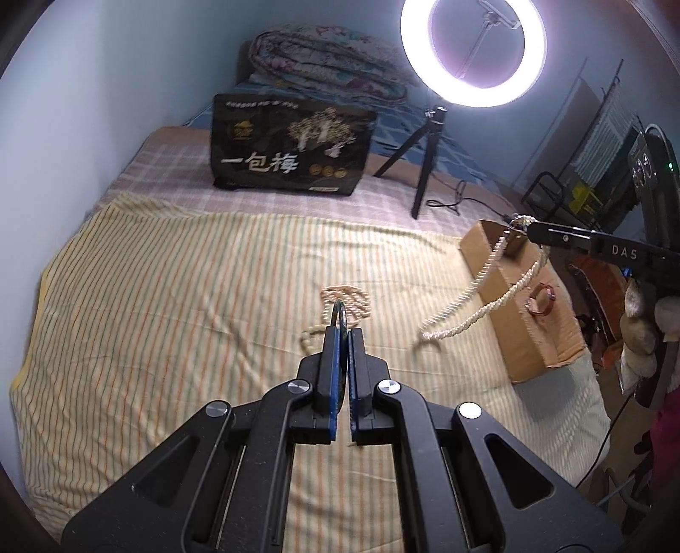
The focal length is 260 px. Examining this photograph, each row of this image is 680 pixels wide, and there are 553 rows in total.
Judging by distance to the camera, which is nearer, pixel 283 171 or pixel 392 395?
pixel 392 395

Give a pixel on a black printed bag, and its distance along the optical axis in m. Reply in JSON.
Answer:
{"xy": [289, 149], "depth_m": 0.351}

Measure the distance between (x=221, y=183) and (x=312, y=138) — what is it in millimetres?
156

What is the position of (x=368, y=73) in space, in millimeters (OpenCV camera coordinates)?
(119, -823, 882)

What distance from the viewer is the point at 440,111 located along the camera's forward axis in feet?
1.19

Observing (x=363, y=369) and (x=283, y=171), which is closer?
(x=363, y=369)

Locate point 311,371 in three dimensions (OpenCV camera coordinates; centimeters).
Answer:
(-1.0, 3.5, 8.4)

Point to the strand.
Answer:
(476, 281)

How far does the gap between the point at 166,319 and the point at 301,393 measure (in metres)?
0.22

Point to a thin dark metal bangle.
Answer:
(339, 313)

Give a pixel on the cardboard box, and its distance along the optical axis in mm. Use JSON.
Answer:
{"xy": [548, 340], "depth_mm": 341}

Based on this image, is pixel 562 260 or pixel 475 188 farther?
pixel 562 260

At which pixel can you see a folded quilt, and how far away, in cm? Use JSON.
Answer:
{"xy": [323, 60], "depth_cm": 82.6}

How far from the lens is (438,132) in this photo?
0.39 metres

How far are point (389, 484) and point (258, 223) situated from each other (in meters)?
0.34

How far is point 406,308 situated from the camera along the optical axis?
315 mm

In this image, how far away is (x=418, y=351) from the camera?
278 mm

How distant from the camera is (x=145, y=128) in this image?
36.2cm

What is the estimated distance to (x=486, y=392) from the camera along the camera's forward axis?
0.26m

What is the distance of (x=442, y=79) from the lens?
0.988 feet

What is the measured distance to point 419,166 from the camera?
24.22 inches

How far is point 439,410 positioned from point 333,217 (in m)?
0.34
